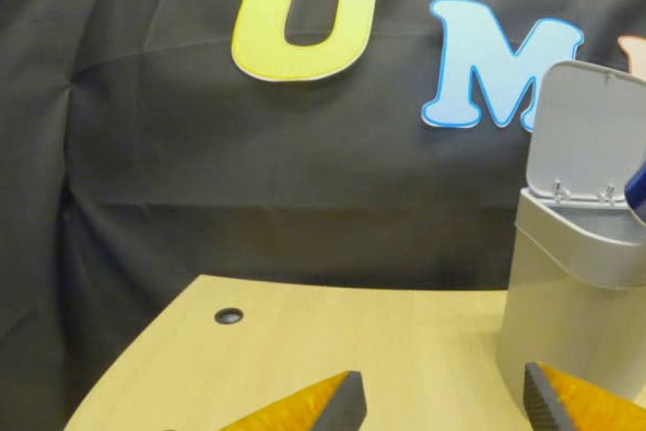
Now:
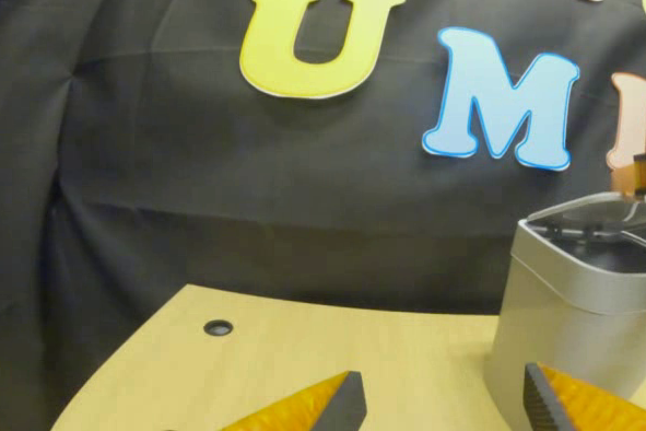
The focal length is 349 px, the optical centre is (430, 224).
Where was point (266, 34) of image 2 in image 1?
[255, 22]
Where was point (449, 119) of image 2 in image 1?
[449, 90]
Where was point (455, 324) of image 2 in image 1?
[464, 301]
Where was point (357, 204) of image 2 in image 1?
[362, 183]
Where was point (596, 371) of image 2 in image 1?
[610, 349]
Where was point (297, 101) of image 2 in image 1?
[293, 84]
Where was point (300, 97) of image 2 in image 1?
[295, 80]
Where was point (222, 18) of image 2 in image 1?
[210, 11]
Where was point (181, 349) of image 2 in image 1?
[192, 341]
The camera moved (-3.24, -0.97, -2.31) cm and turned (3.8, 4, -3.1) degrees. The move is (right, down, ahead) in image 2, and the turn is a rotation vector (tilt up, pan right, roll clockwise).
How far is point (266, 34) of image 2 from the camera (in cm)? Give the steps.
Match in image 1: (255, 22)
Lens distortion: too large to triangulate
Estimated depth ≈ 56.8 cm
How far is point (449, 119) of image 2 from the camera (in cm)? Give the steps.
Match in image 1: (449, 90)
Lens distortion: too large to triangulate
Estimated depth ≈ 67.3 cm
